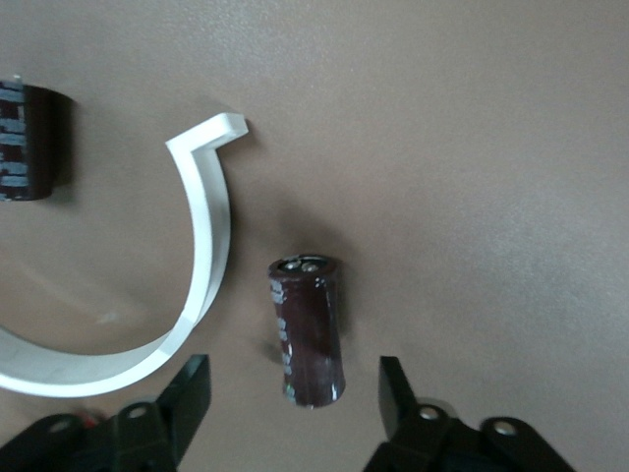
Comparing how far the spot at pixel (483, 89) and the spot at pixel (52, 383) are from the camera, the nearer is the spot at pixel (483, 89).
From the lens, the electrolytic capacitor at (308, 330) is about 0.152 m away.
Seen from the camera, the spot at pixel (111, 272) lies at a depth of 0.183 m.
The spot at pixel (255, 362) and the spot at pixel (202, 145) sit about 0.109 m from each other.
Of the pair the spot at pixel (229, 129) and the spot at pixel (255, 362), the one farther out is the spot at pixel (255, 362).
